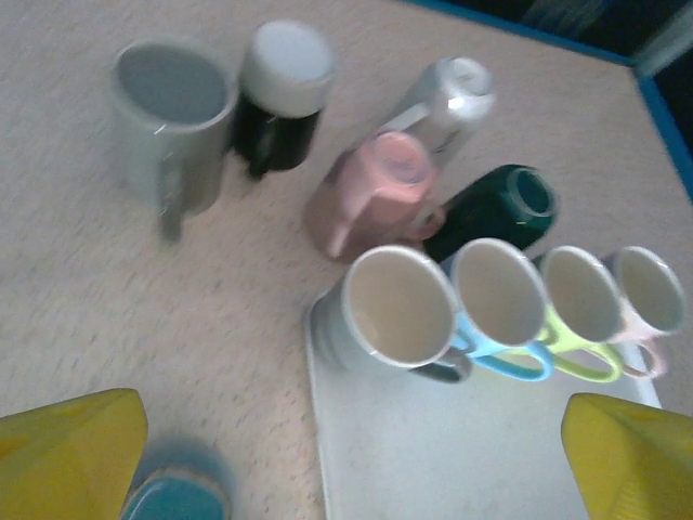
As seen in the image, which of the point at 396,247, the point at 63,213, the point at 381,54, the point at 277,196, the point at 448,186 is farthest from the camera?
the point at 381,54

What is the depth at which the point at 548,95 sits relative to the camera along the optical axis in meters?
0.617

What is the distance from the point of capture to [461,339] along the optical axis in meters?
0.298

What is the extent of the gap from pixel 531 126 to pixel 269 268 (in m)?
0.427

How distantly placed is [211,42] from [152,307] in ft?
0.927

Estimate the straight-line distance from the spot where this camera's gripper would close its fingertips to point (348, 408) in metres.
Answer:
0.257

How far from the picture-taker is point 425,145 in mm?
409

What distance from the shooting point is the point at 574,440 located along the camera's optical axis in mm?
89

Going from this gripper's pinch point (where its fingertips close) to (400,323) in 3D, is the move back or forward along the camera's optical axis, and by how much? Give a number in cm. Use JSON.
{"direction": "forward", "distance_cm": 21.5}

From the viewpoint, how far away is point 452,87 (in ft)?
1.201

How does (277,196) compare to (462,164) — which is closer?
(277,196)

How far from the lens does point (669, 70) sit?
74.9cm

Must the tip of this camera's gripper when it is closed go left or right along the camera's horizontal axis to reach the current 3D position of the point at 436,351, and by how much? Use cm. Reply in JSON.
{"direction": "right", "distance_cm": 5.6}

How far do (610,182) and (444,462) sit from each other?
470mm

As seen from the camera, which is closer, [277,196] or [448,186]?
[277,196]

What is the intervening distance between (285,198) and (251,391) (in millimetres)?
173

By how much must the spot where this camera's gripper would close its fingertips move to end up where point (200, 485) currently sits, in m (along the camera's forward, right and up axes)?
(0.103, -0.070, -0.072)

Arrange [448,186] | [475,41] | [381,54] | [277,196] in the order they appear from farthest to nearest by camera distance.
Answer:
[475,41] → [381,54] → [448,186] → [277,196]

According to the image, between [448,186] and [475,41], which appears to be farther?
[475,41]

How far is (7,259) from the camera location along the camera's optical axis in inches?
11.48

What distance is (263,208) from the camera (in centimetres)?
37.9

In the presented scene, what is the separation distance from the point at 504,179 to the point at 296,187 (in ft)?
0.608

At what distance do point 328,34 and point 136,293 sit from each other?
14.60 inches

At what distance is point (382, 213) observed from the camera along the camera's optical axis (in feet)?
1.032

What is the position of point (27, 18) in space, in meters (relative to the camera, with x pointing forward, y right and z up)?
(0.365, -0.279, 0.210)

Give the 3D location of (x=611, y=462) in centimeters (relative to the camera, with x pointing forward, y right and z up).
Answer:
(7.7, 4.9, -3.7)

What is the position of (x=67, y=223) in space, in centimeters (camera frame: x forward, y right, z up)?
(31.5, -21.0, 2.7)
